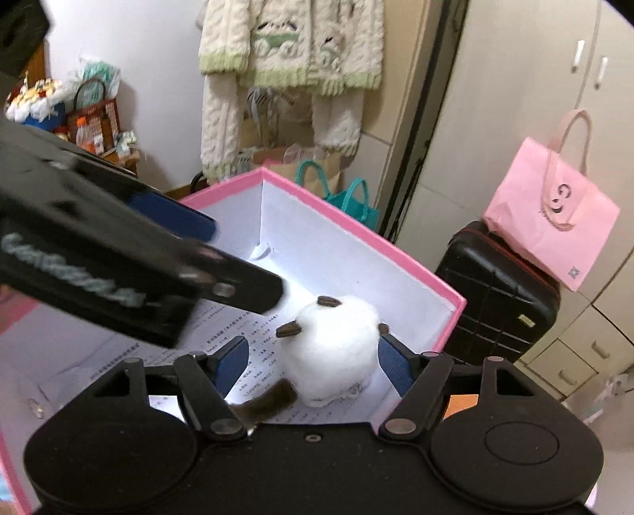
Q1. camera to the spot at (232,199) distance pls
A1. The spot at (232,199) sits about 9.8 in away.

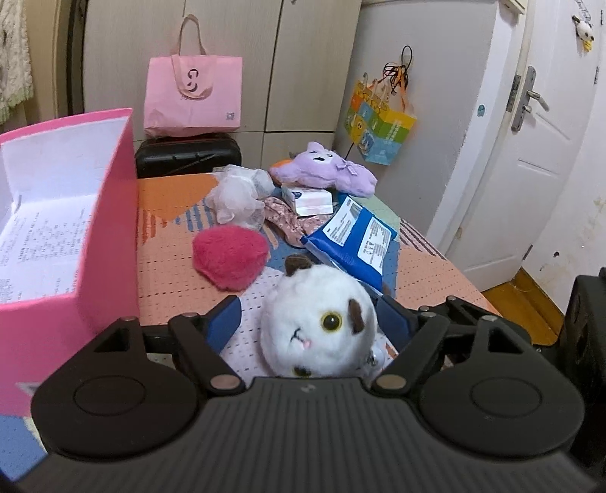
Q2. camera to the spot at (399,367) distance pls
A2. The spot at (399,367) sits about 2.5 in away.

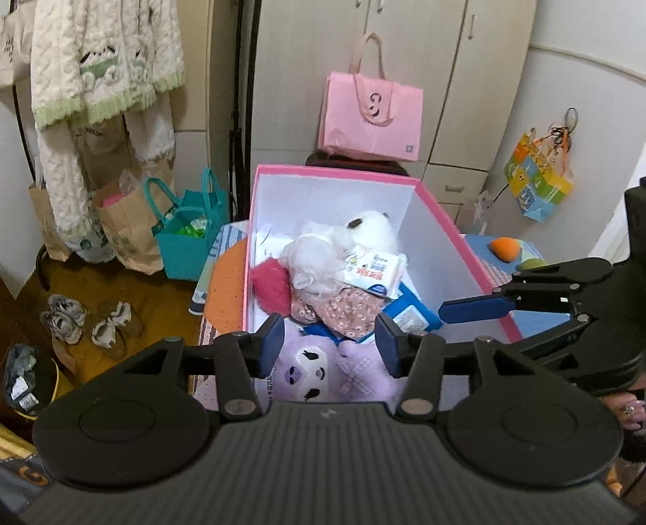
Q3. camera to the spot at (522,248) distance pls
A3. The spot at (522,248) sits about 19.7 in away.

